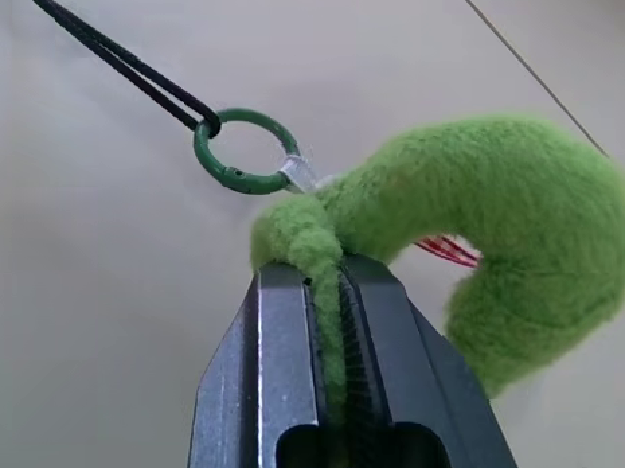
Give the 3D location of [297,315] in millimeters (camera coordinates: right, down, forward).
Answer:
(-2, 11, 72)

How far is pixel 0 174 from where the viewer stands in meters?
0.12

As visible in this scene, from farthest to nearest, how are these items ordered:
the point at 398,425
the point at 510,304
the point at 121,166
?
the point at 121,166, the point at 510,304, the point at 398,425

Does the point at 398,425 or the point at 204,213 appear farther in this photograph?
the point at 204,213

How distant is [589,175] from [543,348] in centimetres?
3.0

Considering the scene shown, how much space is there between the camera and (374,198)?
95 mm

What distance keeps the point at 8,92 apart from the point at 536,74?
0.23 metres

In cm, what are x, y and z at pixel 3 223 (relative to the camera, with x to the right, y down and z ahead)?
(-7.2, -0.2, 11.7)

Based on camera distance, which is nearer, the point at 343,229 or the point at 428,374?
the point at 428,374

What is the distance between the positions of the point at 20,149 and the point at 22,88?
0.02 metres

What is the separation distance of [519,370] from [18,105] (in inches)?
5.15

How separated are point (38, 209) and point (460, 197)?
0.10 meters

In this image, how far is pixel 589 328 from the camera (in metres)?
0.10

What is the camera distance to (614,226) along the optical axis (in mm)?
88

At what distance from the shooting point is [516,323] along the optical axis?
0.09 m

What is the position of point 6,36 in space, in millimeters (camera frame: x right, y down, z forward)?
(-82, -53, 136)

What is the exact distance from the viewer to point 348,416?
0.226ft

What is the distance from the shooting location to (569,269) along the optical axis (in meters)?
0.09

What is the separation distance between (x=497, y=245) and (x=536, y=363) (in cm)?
2.3

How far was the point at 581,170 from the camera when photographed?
0.291ft

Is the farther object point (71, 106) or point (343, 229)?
point (71, 106)

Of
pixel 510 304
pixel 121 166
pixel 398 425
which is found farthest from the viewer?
pixel 121 166

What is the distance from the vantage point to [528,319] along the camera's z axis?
9.4cm
